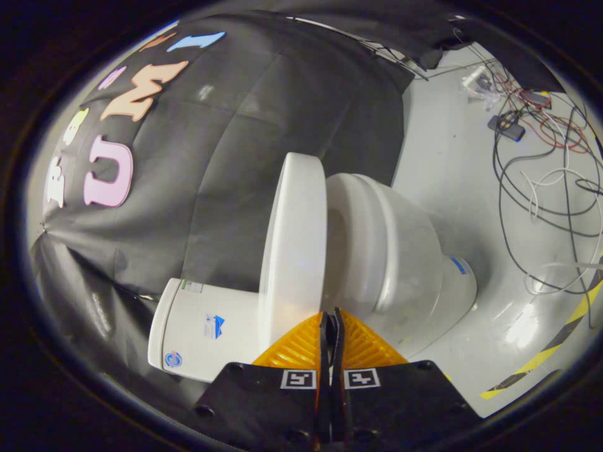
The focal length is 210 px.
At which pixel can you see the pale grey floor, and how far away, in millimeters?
[448,176], 433 millimeters

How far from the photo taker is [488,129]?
282 mm

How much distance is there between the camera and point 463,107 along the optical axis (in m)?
0.360

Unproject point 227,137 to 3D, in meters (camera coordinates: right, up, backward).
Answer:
(-0.251, 0.330, -0.586)

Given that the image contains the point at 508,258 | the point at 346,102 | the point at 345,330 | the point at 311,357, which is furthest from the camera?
the point at 346,102

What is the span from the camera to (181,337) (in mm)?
333

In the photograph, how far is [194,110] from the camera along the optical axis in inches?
20.73

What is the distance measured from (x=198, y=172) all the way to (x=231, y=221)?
22.6cm

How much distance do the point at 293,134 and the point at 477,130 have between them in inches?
22.08

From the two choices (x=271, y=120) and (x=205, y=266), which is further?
(x=205, y=266)

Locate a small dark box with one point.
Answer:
(505, 127)

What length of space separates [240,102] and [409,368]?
780 mm

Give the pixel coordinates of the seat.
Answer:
[365,238]

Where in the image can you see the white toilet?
(391, 252)

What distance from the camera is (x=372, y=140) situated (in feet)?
2.238

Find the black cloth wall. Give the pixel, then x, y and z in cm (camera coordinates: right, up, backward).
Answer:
(228, 163), at (-24.4, 23.2, -61.7)

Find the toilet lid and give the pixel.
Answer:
(293, 245)

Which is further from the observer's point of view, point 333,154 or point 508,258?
point 333,154

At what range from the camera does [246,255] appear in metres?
0.732

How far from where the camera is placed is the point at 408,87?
672 mm

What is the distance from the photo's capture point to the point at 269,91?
0.557m

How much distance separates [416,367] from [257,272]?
750 mm

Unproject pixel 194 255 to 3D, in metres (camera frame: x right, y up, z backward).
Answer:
(-0.406, -0.121, -0.692)
